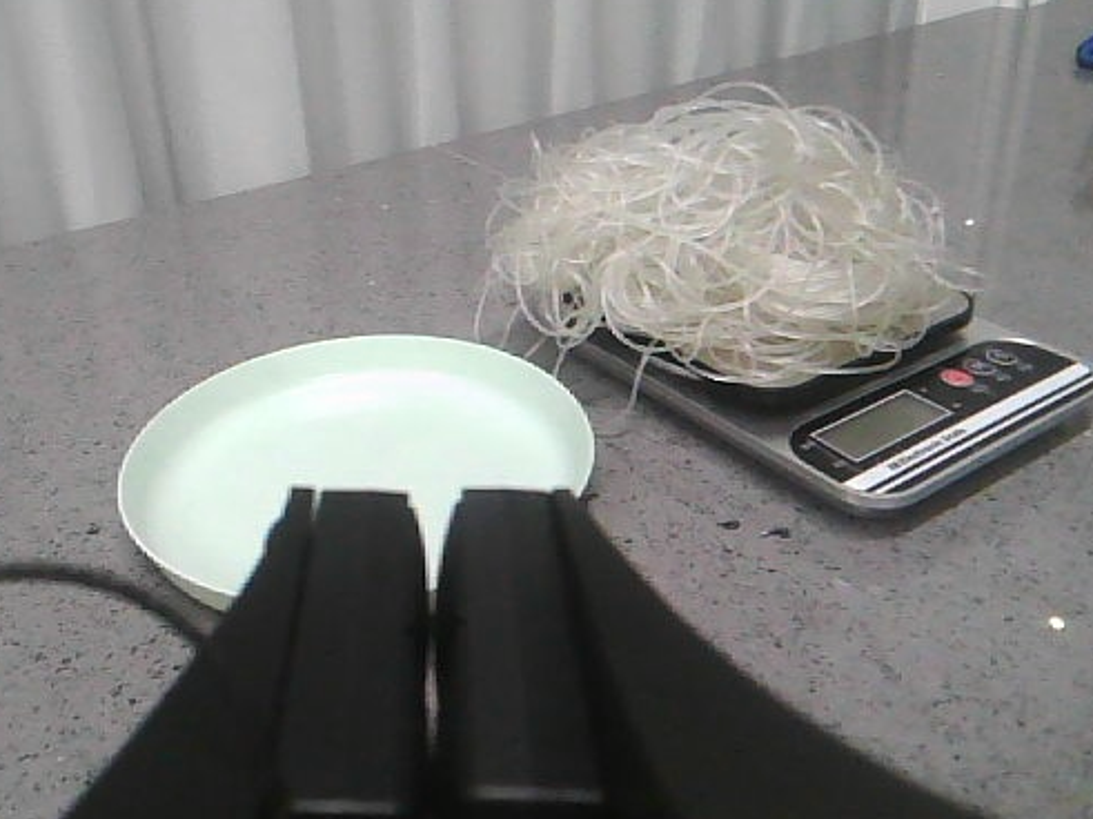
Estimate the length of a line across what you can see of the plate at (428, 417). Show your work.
Real size ≈ 18.4 cm
Edge pixels: (118, 494), (590, 433)
Size in pixels = sqrt((590 - 118)^2 + (494 - 433)^2) = 476 px
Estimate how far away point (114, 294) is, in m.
0.64
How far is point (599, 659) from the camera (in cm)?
8.3
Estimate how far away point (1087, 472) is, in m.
0.41
